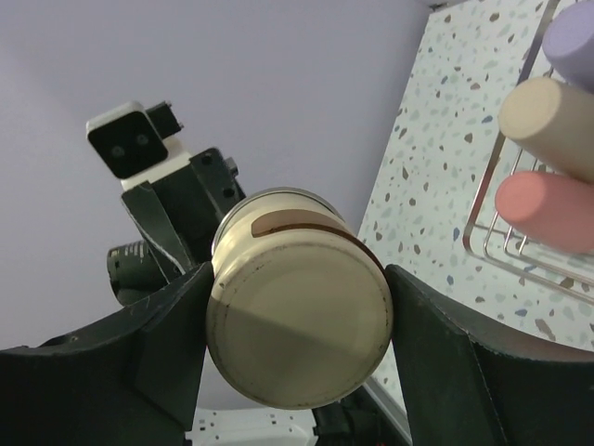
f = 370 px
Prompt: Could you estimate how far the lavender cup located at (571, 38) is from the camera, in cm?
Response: Roughly 33.7 centimetres.

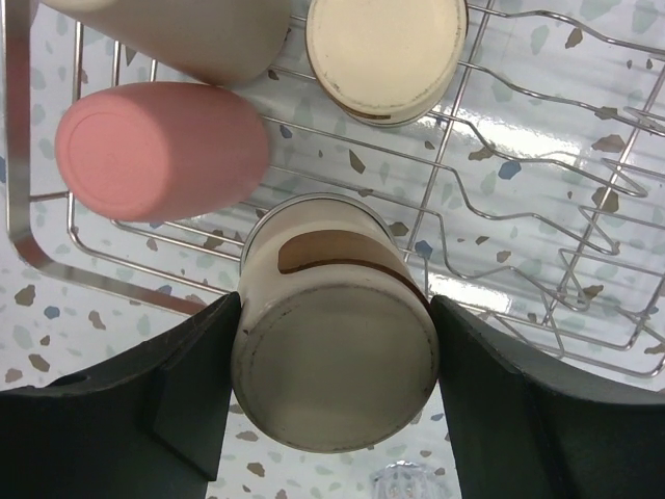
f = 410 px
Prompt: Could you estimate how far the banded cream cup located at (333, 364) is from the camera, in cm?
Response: Roughly 11.8 centimetres.

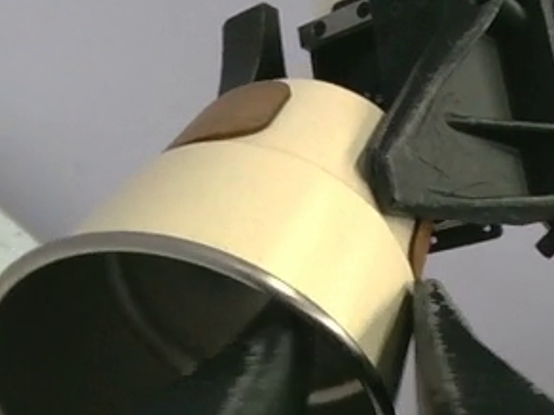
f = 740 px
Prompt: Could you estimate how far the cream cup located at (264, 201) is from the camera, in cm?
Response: Roughly 13.3 centimetres.

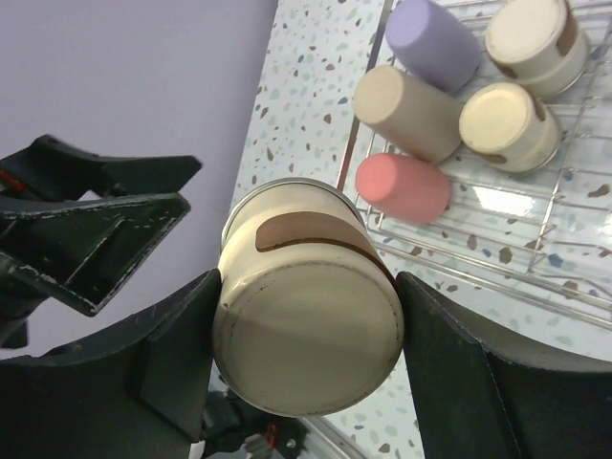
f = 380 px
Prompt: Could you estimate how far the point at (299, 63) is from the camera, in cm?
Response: Roughly 68.2 centimetres.

